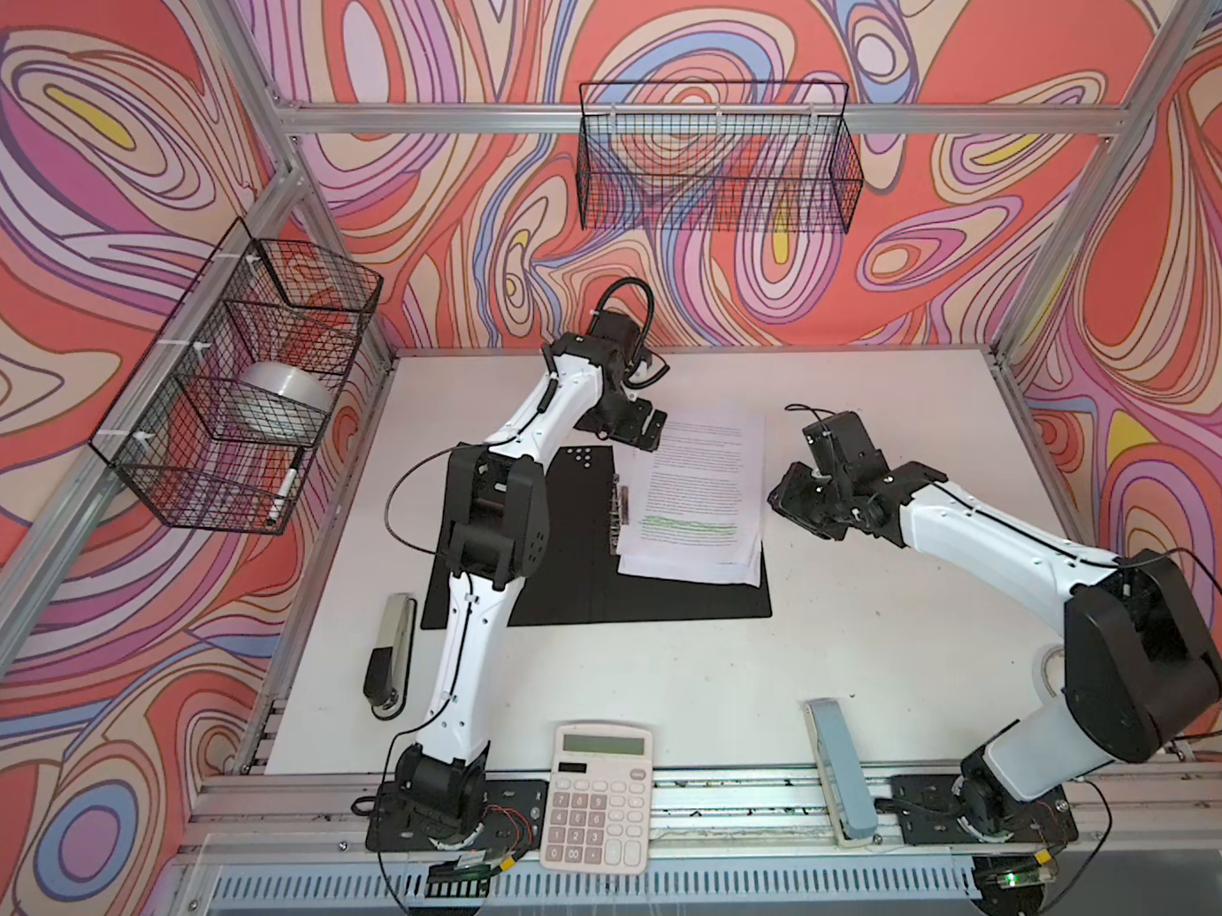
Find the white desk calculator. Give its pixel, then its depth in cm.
(602, 774), 75.5 cm
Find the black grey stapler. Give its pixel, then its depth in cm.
(385, 676), 79.8 cm
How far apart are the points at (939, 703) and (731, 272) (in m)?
0.746
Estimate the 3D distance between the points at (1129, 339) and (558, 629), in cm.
91.9
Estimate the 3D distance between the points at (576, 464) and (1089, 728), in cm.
76.5
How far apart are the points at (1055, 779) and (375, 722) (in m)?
0.755
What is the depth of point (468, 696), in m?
0.642
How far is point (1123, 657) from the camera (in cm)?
44.6
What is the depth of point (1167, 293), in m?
0.874
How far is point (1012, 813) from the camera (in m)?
0.644
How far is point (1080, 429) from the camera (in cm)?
106.2
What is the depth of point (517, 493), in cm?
61.3
